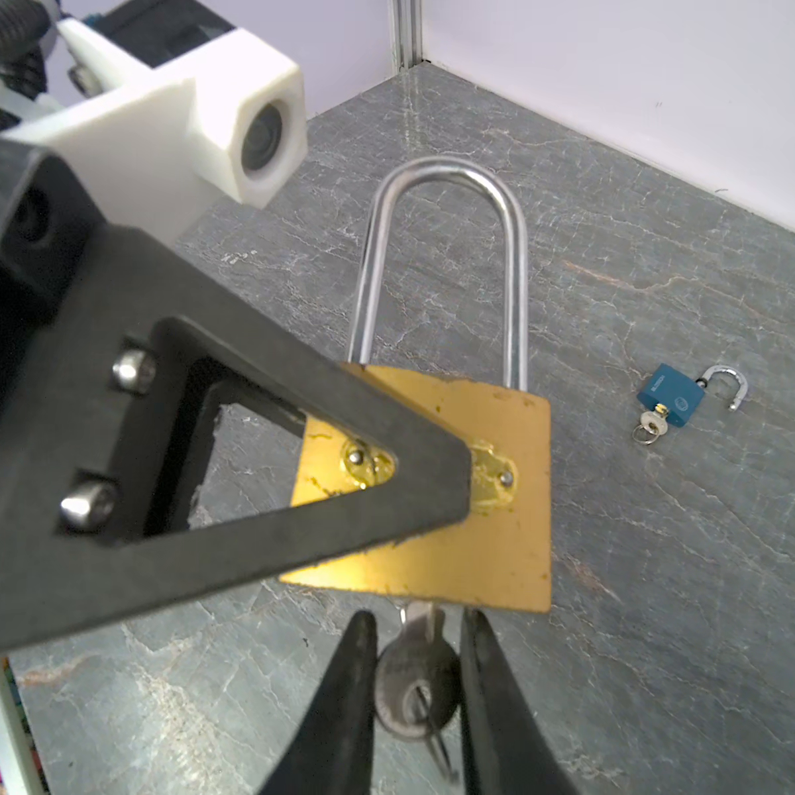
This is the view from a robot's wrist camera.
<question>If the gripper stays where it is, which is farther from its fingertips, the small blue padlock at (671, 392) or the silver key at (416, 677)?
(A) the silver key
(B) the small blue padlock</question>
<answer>(B) the small blue padlock</answer>
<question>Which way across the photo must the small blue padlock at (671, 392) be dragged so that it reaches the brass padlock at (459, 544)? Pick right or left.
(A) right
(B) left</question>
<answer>(B) left</answer>
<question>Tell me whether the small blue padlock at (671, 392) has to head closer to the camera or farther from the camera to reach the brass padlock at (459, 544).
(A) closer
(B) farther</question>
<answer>(A) closer</answer>
